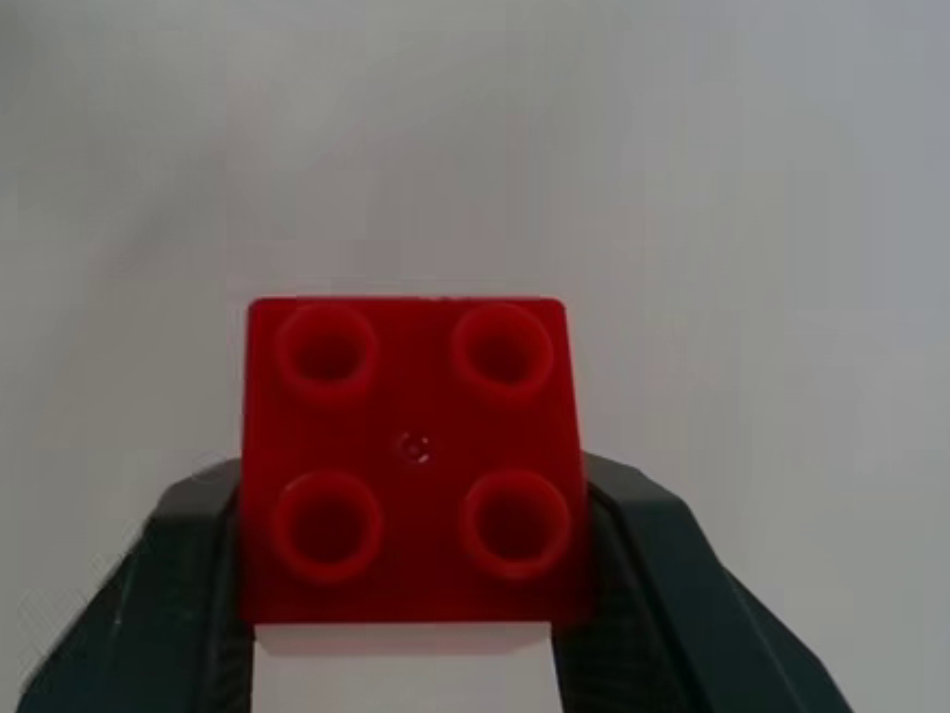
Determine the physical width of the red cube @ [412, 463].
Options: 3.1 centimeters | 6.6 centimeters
3.1 centimeters
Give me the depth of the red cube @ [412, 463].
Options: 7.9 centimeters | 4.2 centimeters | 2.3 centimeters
7.9 centimeters
